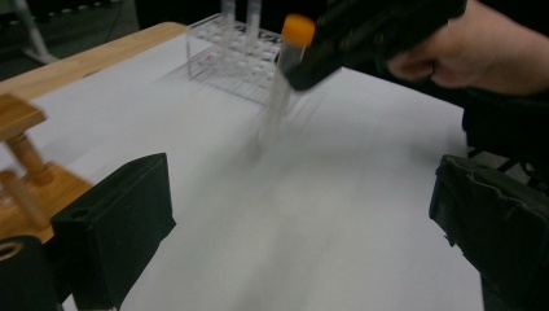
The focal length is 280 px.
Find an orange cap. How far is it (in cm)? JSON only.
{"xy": [298, 29], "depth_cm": 18.7}
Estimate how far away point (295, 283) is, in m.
0.22
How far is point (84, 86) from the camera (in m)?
0.36
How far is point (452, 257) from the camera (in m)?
0.25
